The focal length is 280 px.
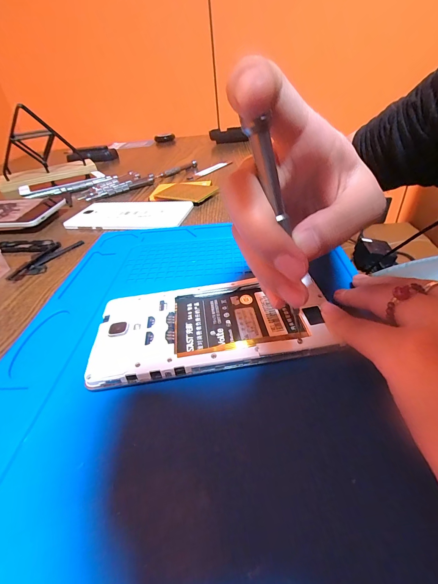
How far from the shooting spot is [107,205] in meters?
0.370

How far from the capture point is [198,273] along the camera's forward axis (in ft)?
0.752

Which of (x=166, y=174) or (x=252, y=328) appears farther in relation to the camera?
(x=166, y=174)

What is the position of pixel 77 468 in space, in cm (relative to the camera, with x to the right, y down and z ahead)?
(-5.9, 7.3, 11.7)

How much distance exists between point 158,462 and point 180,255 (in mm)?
174

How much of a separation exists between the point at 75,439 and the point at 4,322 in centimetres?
12.4

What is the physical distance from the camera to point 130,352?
0.503 feet

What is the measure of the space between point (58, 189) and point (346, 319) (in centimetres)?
48.8

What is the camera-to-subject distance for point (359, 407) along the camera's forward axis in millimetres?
129

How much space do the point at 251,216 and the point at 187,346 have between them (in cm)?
8.5

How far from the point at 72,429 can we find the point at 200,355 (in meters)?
0.068

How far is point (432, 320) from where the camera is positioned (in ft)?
0.332

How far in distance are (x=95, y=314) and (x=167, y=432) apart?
0.105m

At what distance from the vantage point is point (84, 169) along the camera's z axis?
548 mm

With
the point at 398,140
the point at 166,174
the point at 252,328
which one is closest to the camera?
the point at 252,328

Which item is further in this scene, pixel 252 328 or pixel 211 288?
pixel 211 288

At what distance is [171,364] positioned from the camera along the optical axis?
0.145m

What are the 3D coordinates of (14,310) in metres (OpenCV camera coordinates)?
(-0.154, 0.014, 0.212)

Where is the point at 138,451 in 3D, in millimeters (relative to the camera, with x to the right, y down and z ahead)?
(-34, 68, 121)

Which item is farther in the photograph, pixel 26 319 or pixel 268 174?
pixel 26 319

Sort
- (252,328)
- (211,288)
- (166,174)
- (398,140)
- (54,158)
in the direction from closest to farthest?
1. (252,328)
2. (211,288)
3. (398,140)
4. (166,174)
5. (54,158)

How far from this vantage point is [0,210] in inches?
14.07

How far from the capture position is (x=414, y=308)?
11.4cm
